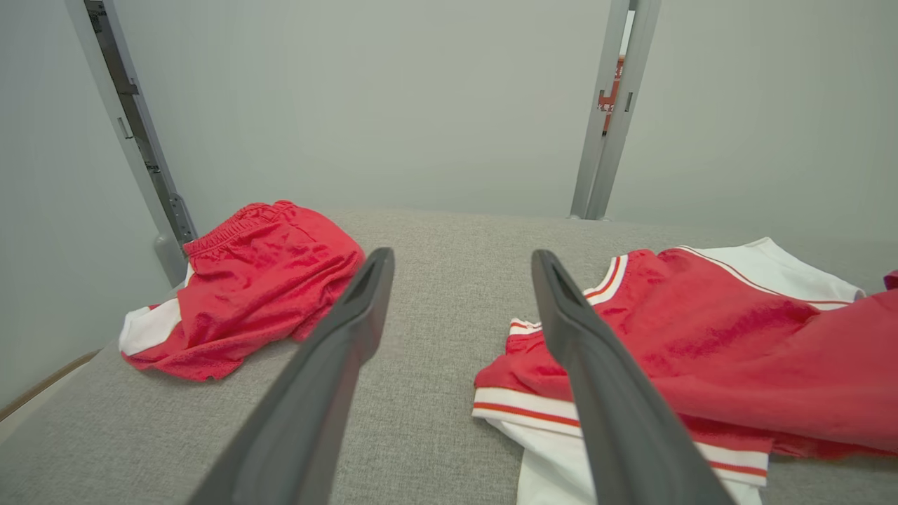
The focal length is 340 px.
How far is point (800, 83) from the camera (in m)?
0.574
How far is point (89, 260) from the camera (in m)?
0.506
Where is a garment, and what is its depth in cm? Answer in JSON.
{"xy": [241, 293], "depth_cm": 24.6}
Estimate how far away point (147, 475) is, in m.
0.178
